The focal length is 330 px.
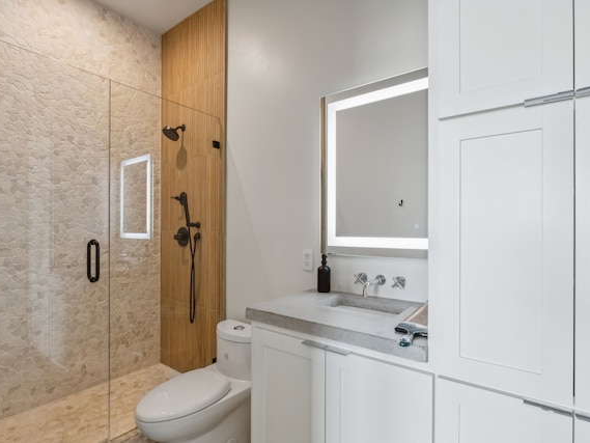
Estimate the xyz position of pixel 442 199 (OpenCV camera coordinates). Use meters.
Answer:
(0.43, -0.06, 0.94)

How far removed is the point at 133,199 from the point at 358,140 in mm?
1583

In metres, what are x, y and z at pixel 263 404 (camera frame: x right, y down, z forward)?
(-0.13, 0.76, 1.36)

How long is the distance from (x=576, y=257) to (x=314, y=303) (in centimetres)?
97

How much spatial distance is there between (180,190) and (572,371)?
88.4 inches

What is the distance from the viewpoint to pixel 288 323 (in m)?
1.25

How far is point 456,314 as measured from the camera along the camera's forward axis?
908mm

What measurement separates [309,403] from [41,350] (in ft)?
5.88

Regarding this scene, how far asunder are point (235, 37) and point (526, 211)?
6.96 ft

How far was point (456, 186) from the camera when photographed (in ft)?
3.00

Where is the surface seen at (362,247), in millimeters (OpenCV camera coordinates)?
(340, 131, 1634)

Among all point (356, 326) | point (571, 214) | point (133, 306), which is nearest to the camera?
point (571, 214)

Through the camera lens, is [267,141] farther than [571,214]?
Yes

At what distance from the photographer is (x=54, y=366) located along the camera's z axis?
6.78 ft

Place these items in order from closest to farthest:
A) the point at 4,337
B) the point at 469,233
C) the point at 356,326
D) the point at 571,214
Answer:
1. the point at 571,214
2. the point at 469,233
3. the point at 356,326
4. the point at 4,337

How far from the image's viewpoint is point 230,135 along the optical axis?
7.48ft

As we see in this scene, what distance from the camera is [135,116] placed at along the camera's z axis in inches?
93.5

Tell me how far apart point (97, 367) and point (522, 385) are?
244 cm

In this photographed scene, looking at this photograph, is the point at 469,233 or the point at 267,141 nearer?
the point at 469,233

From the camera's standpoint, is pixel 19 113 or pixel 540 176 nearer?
pixel 540 176

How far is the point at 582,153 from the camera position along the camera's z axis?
745 mm

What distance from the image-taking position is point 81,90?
2.16 metres

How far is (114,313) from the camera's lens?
2.33 metres
